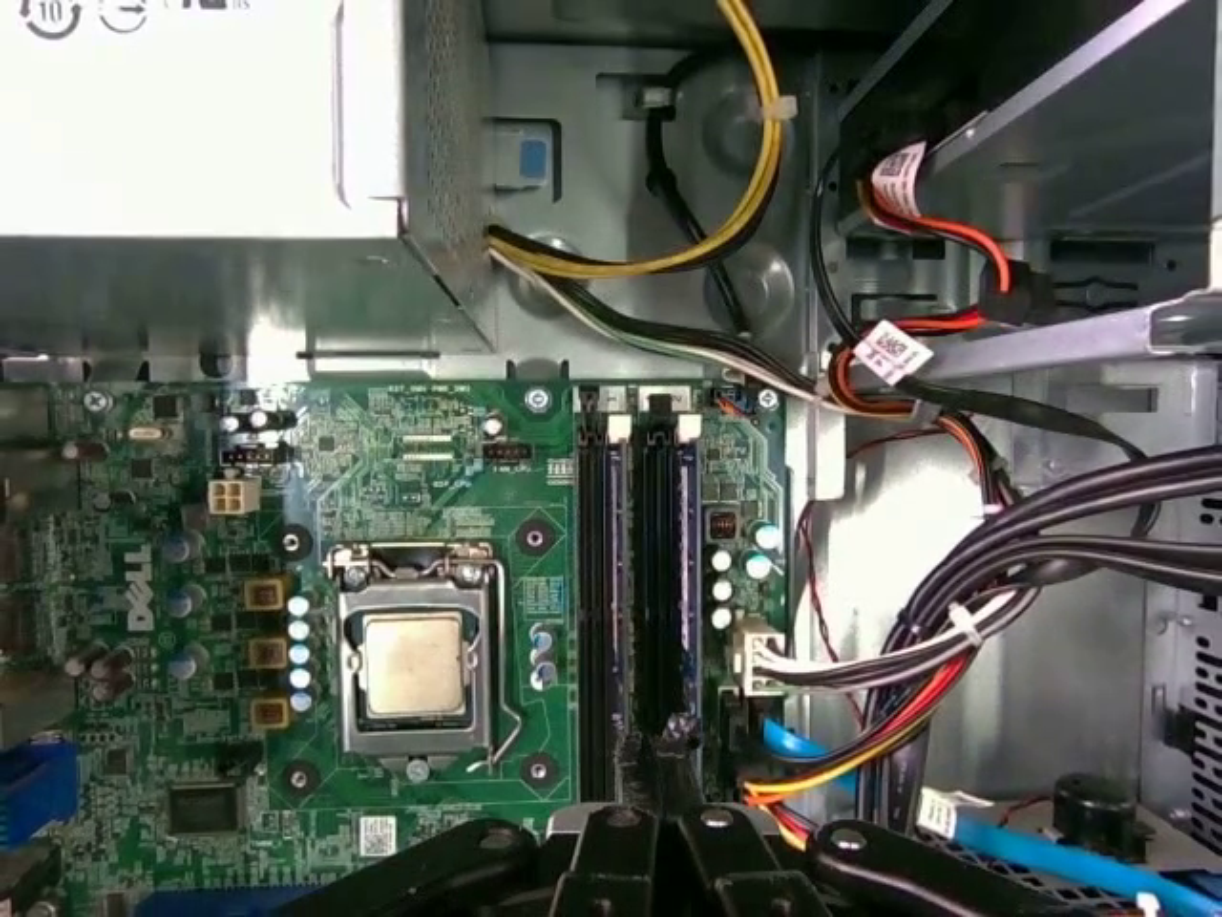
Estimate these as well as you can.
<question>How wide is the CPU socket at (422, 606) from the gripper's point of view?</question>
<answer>0.047m</answer>
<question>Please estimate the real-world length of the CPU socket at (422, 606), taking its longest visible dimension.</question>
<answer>0.067m</answer>
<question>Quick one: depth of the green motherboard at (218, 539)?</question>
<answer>0.233m</answer>
